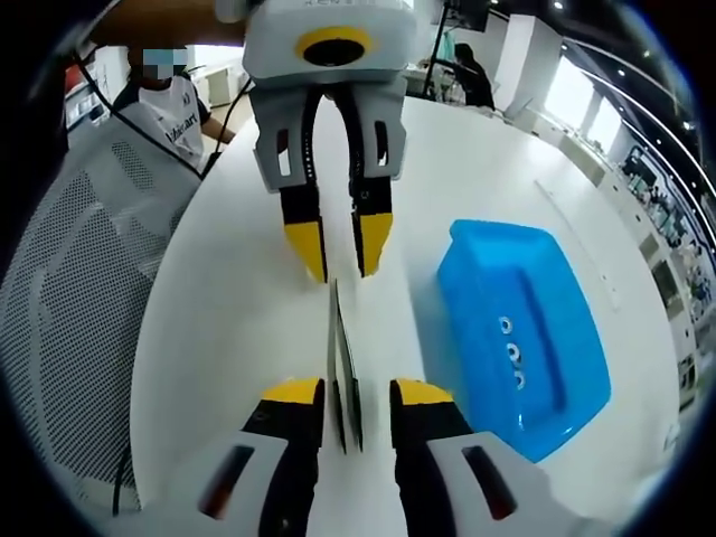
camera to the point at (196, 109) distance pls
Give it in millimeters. Around 528 millimeters
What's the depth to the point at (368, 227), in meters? Around 0.142 meters
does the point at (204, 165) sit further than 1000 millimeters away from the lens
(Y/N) N
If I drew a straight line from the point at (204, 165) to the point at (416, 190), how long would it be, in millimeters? Around 818 millimeters
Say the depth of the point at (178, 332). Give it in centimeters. Around 13.9 centimeters
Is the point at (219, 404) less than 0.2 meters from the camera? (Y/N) Y
